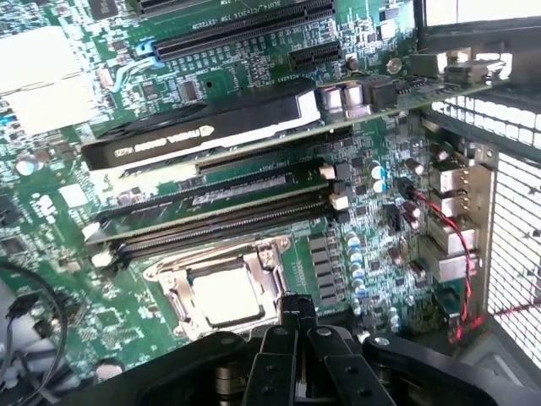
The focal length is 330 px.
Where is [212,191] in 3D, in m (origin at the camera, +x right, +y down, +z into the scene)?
(-0.033, -0.009, 0.193)

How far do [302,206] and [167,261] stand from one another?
96mm

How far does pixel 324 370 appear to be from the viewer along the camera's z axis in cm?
8.5

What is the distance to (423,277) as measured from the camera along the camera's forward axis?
0.793 ft

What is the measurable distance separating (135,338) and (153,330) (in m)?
0.02

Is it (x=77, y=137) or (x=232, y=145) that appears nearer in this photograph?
(x=232, y=145)

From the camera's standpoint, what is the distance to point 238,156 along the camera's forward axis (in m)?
0.18

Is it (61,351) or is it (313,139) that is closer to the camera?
(313,139)

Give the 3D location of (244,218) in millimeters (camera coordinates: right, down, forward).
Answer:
(-16, 7, 208)

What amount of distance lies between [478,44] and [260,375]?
0.14 m

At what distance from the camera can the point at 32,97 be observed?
6.42 inches

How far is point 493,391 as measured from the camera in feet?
0.24

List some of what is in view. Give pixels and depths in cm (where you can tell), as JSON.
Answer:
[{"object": "black graphics card", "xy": [204, 127], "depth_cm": 11.5}, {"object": "cpu", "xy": [226, 296], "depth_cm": 22.9}, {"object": "red cable", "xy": [469, 264]}]

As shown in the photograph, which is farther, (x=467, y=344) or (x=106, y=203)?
(x=467, y=344)

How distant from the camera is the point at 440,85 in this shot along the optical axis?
0.423 ft

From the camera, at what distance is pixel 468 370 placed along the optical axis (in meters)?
0.08

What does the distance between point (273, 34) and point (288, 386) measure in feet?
0.51

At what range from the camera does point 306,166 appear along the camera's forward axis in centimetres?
19.2
